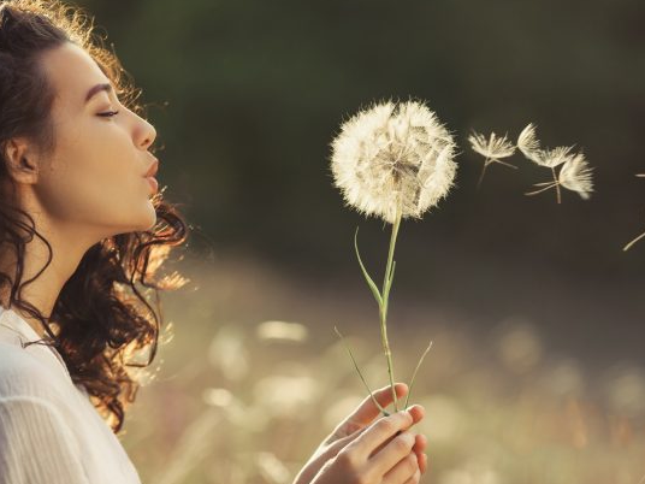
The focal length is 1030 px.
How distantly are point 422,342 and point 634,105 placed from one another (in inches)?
284

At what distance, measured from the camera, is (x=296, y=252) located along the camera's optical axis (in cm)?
1341

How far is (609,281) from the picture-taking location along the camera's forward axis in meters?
13.3

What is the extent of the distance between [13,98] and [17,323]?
0.54m

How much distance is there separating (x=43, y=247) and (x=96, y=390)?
645mm

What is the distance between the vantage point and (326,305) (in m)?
8.96

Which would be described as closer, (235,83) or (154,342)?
(154,342)

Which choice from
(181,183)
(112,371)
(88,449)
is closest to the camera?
(88,449)

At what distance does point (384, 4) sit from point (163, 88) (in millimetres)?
3459

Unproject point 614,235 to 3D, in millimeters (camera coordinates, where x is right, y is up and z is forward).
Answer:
(3689, 84, 13226)

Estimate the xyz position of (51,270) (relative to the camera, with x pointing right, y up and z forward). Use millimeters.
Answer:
(-597, -62, 2237)

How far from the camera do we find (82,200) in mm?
2201

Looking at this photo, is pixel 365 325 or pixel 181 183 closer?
pixel 365 325

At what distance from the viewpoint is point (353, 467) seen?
6.32 ft

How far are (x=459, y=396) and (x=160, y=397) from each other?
2123mm

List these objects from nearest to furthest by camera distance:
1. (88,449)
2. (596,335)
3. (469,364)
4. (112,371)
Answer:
(88,449), (112,371), (469,364), (596,335)

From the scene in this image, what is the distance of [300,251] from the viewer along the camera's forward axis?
13.4 metres

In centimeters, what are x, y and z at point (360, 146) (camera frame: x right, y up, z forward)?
(9, 23, 243)

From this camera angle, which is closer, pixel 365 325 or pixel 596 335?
pixel 365 325

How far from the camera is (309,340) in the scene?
768 centimetres

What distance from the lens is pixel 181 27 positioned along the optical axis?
13.6 m

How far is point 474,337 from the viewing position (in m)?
9.52

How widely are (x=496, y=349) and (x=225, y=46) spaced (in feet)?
23.7
